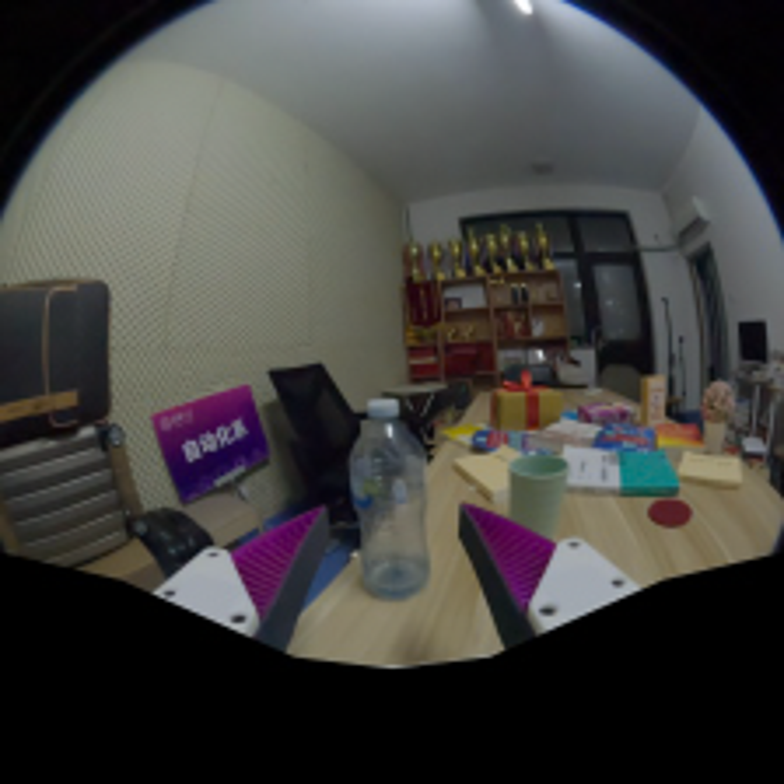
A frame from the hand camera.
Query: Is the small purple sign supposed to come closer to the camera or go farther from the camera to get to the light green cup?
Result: closer
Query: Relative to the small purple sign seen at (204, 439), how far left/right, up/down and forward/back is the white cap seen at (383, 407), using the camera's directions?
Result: right: 86.0 cm, up: 20.9 cm, back: 91.7 cm
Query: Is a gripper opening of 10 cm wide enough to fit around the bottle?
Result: yep
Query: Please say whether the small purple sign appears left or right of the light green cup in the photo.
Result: left
